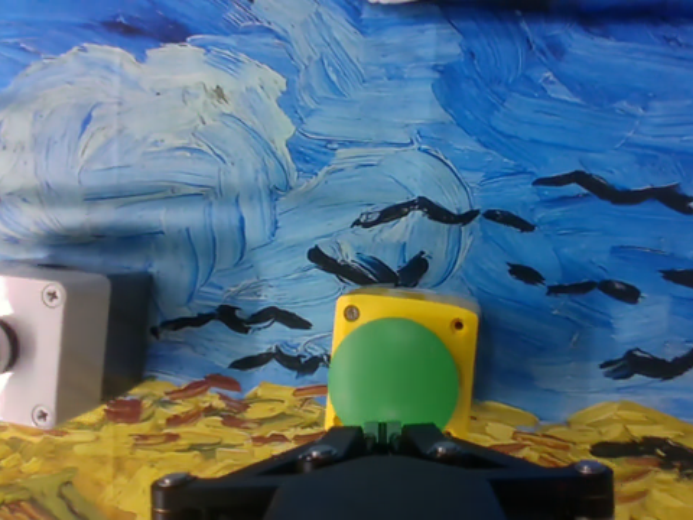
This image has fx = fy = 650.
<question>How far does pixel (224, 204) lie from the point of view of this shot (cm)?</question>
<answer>39.3 cm</answer>
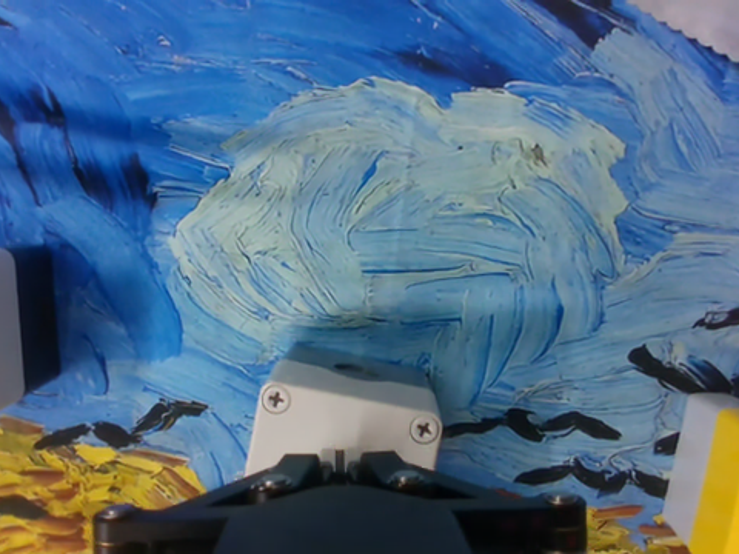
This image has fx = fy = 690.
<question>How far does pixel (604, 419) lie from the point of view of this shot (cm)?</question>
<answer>35.8 cm</answer>
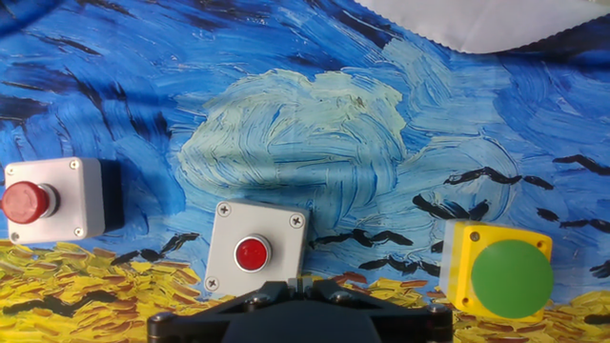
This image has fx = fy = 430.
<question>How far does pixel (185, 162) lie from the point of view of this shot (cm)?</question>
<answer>43.0 cm</answer>
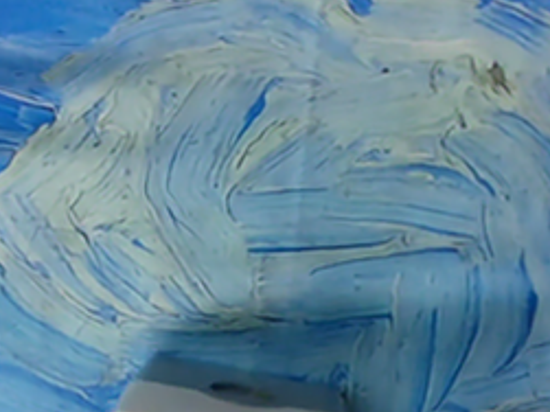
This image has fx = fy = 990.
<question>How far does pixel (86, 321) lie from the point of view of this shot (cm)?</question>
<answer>35.0 cm</answer>
